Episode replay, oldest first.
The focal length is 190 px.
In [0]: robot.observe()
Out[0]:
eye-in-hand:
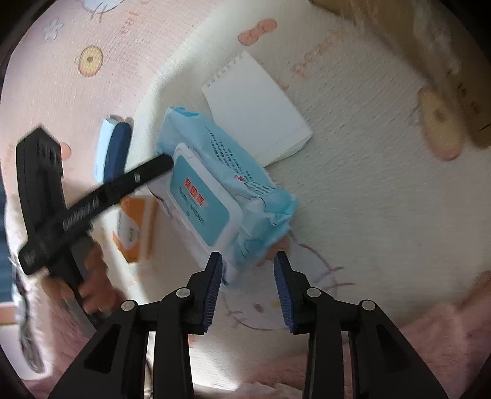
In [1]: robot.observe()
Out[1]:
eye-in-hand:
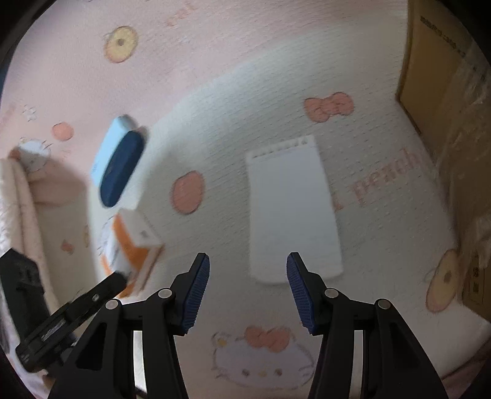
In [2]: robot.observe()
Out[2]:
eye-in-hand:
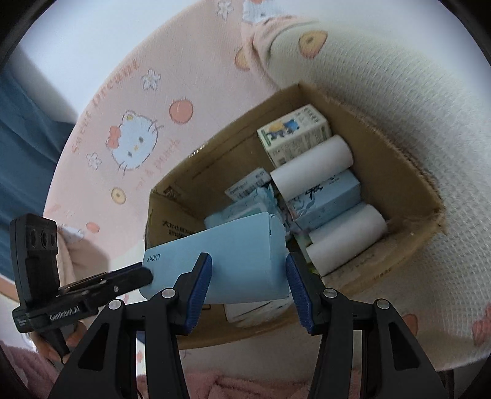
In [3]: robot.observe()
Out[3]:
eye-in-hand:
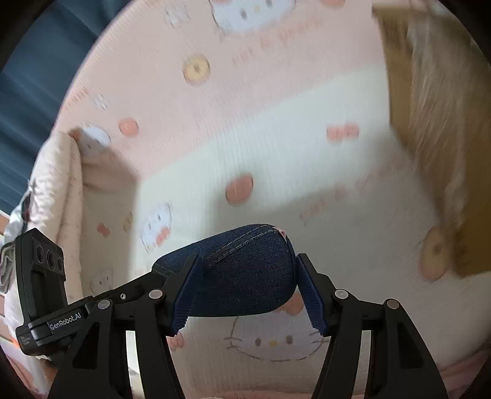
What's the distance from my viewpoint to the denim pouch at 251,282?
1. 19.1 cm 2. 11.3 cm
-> 2
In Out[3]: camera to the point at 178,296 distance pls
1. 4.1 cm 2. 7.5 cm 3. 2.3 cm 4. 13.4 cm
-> 2
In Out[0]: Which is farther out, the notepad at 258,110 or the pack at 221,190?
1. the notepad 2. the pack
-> 1
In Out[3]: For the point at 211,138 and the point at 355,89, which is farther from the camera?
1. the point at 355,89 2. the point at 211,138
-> 2
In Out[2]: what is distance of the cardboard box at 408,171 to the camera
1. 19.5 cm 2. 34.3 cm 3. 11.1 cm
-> 3
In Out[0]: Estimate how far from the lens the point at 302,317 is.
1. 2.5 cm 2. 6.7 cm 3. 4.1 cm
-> 2
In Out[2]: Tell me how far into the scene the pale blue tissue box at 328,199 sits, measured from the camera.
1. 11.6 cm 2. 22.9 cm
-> 2
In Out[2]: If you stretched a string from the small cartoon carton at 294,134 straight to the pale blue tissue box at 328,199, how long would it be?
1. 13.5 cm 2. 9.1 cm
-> 2
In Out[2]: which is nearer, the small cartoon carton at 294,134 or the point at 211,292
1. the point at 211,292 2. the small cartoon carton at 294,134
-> 1
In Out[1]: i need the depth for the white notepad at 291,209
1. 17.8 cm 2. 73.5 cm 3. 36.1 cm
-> 1
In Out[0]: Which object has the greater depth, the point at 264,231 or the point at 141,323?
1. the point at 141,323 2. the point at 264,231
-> 2
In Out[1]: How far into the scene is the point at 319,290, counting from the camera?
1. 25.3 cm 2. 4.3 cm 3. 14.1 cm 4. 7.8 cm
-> 4
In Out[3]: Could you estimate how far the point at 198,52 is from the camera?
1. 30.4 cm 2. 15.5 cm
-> 1
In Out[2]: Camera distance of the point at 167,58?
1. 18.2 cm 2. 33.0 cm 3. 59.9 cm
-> 2
